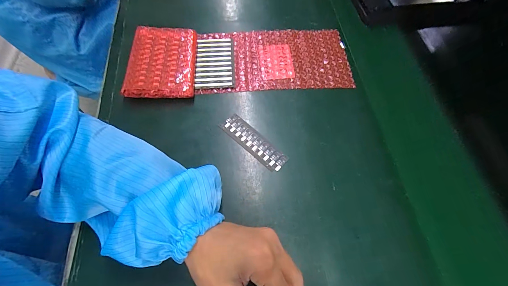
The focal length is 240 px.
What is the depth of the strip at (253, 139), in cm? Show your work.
Opposite edges: (226, 119), (282, 166)
Physical size ~ 9.7 cm
Size in the image = sqrt((282 - 226)**2 + (166 - 119)**2) = 73 px
Depth = focal length * physical size / size in the image = 240 * 9.7 / 73 = 31.9 cm
